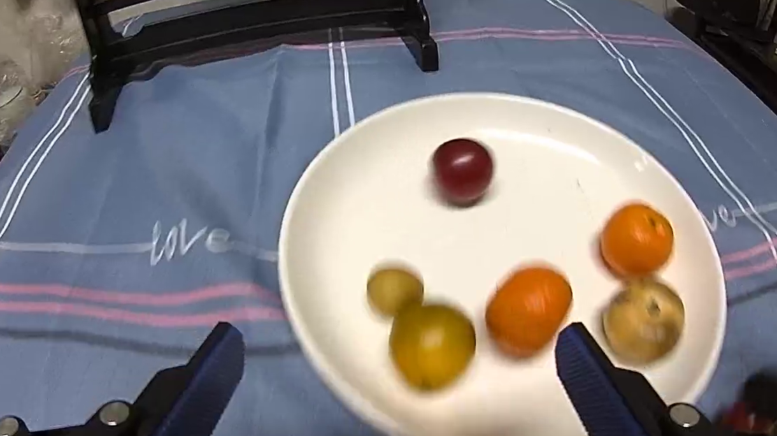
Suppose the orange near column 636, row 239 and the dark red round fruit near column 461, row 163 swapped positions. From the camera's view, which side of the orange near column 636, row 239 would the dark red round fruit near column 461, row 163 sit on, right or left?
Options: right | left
right
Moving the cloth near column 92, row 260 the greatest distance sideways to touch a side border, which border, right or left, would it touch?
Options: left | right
right
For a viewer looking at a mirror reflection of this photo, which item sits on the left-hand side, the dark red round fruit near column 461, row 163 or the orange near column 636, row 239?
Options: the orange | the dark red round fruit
the orange
